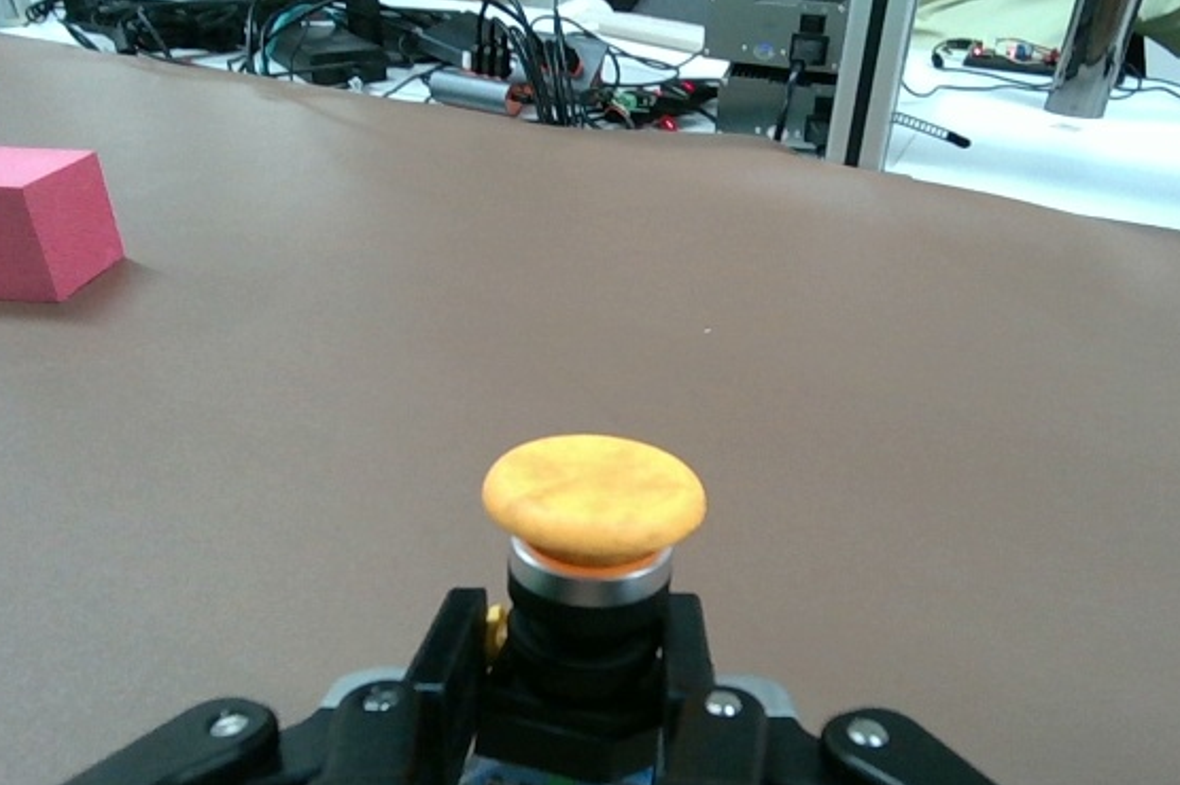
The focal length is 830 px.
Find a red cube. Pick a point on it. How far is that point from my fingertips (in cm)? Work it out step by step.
Where the fingertips would meet: at (572, 672), depth ≈ 16.4 cm
Red cube: at (26, 213), depth ≈ 37.2 cm
Forward = object depth - fingertip depth = 37.2 - 16.4 = 20.8 cm
Right of the fingertips ≈ -26.2 cm
Down from the fingertips ≈ -13.0 cm
Straight-line distance = √(forward² + right² + down²) = √(20.8² + (-26.2)² + (-13.0)²) = 35.9 cm
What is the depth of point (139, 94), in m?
0.763
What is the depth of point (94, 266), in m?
0.418
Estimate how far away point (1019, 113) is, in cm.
88.5
